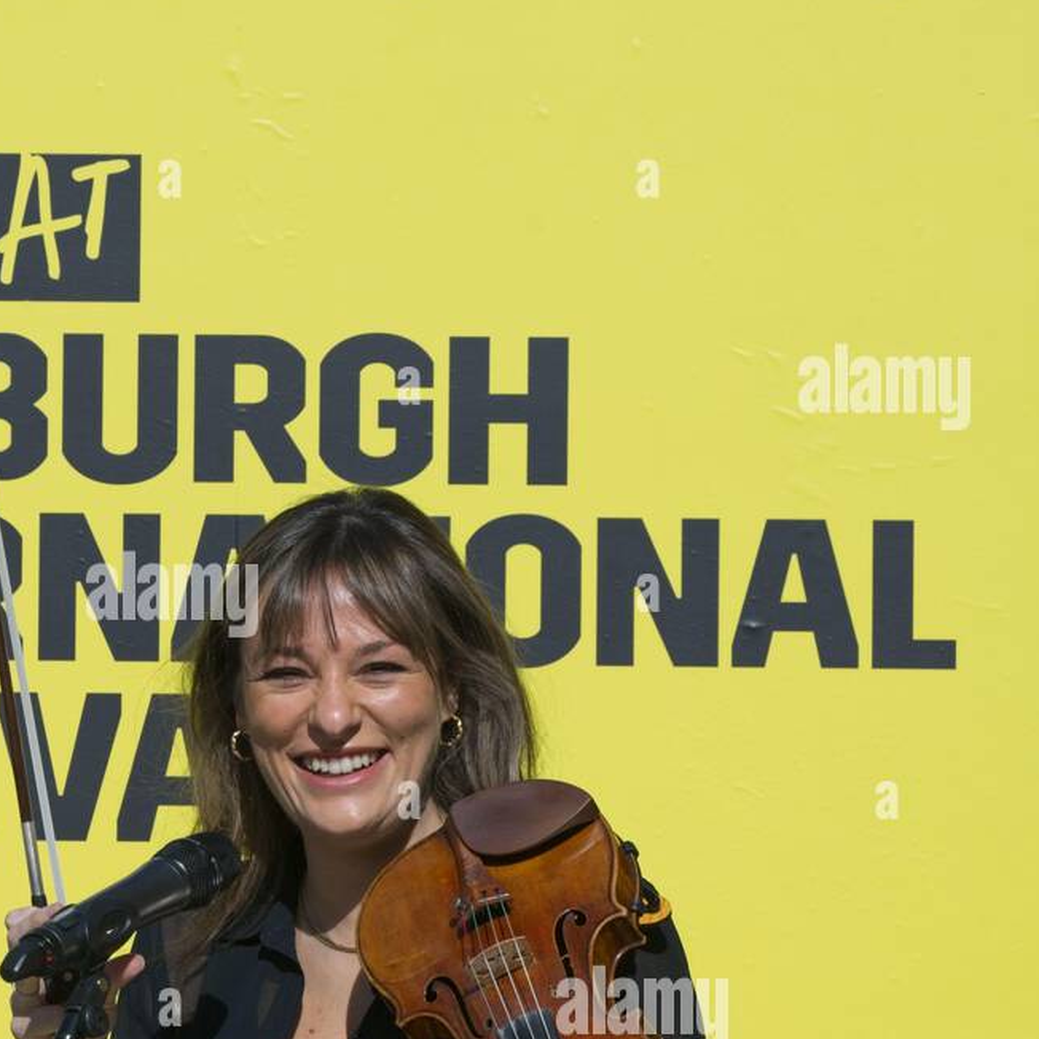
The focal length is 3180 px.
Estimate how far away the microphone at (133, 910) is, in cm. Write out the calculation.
Edges: (10, 984), (234, 844)
Real size parallel to the image plane ≈ 26.9 cm
Size in the image = √((234 - 10)² + (984 - 844)²) = 264 px
Distance = focal length × real size / size in the image = 3180 × 26.9 / 264 = 324.0 cm
